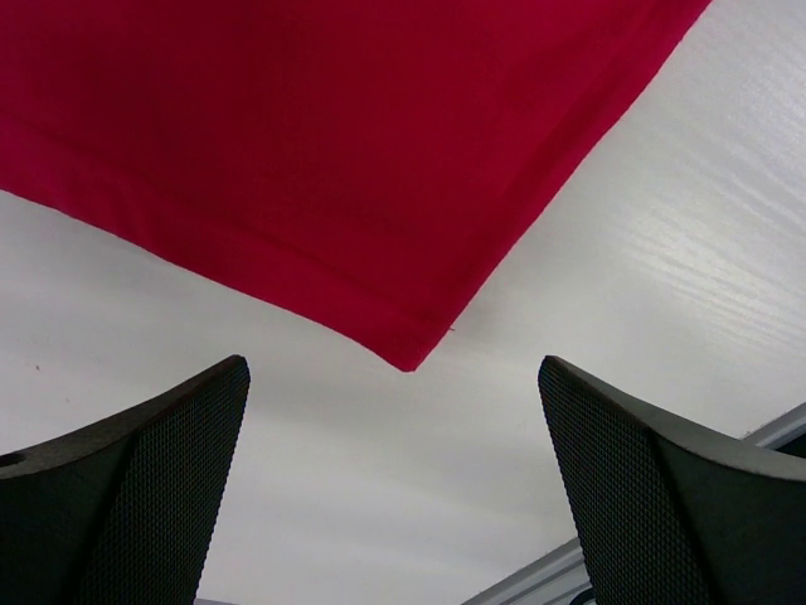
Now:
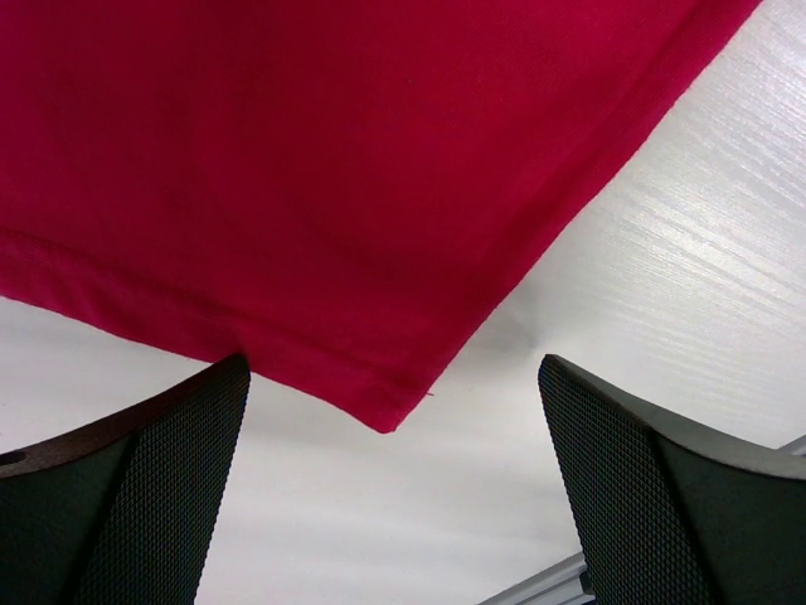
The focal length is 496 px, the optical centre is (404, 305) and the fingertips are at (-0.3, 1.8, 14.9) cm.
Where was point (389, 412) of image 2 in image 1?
[411, 349]
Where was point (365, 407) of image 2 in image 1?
[387, 344]
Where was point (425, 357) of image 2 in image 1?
[447, 292]
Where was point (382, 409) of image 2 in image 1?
[403, 345]
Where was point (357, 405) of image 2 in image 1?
[378, 341]
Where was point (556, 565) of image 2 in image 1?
[561, 547]
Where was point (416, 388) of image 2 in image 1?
[438, 324]
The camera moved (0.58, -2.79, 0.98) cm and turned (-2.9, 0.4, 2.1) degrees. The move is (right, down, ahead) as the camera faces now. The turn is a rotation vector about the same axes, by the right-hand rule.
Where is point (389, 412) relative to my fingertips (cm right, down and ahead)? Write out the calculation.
Match in image 1: (411, 349)
Lens distortion: small
Corrected for the turn = (411, 349) rotated by (2.9, -0.4, -2.1) degrees = (409, 324)
Parallax in y = 324 - 412 = -88 px
Pixels from centre = 324 - 305 = 19 px
Depth = (focal length × move down - pixels from centre × move ahead) / parallax = (496 × (-2.79) - 19 × 0.98) / (-88) = (-1383.84 - 18.62) / (-88) = -1402.46 / (-88) = 15.9 cm
Right of the camera = (x - centre x) × depth / focal length = (389 - 404) × 15.9 / 496 = -0.5 cm
Down from the camera = (y - centre y) × depth / focal length = (412 - 305) × 15.9 / 496 = 3.4 cm
Offset = (right, down, depth) - fingertips = (-0.5, 3.4, 15.9) - (-0.3, 1.8, 14.9) = (-0.2, 1.6, 1.0) cm
Between the fingers? maybe
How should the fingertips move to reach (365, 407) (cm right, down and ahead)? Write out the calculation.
Match in image 1: (387, 344)
Lens distortion: small
Corrected for the turn = (387, 344) rotated by (2.9, -0.4, -2.1) degrees = (385, 319)
Parallax in y = 319 - 407 = -88 px
Pixels from centre = 319 - 305 = 14 px
Depth = (focal length × move down - pixels from centre × move ahead) / parallax = (496 × (-2.79) - 14 × 0.98) / (-88) = (-1383.84 - 13.72) / (-88) = -1397.56 / (-88) = 15.9 cm
Right of the camera = (x - centre x) × depth / focal length = (365 - 404) × 15.9 / 496 = -1.3 cm
Down from the camera = (y - centre y) × depth / focal length = (407 - 305) × 15.9 / 496 = 3.3 cm
Offset = (right, down, depth) - fingertips = (-1.3, 3.3, 15.9) - (-0.3, 1.8, 14.9) = (-1.0, 1.5, 1.0) cm
Between the fingers? maybe
